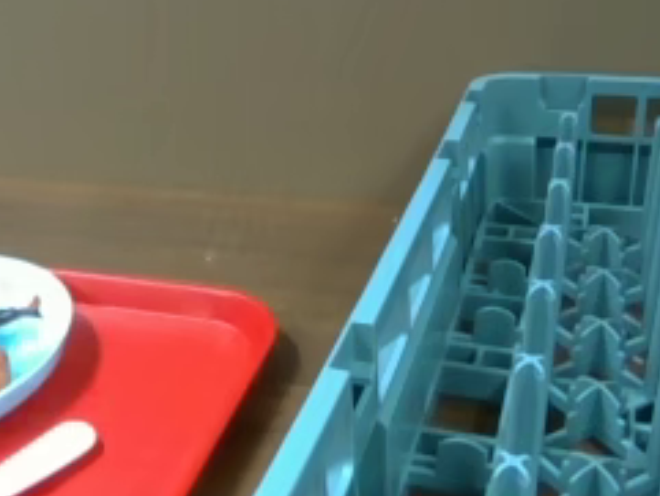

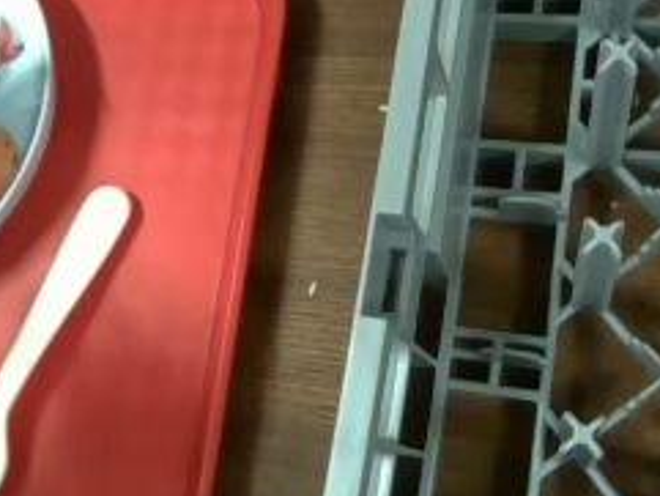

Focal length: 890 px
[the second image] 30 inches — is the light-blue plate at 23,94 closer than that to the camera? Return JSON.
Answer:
{"value": true}
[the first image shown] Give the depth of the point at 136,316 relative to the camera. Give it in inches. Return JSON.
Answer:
{"value_in": 19.9}
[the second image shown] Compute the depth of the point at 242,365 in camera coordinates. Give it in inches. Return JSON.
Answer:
{"value_in": 13.9}
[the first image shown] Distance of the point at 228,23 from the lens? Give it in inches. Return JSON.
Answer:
{"value_in": 24.2}
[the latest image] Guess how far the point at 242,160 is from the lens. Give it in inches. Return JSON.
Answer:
{"value_in": 14.3}
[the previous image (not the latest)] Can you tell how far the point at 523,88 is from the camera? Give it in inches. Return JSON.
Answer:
{"value_in": 22.6}
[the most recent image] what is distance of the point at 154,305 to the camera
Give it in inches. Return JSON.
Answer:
{"value_in": 14.3}
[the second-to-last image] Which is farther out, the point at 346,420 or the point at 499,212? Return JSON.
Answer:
{"value": "point at 499,212"}
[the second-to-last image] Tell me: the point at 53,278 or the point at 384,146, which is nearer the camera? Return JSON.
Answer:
{"value": "point at 53,278"}
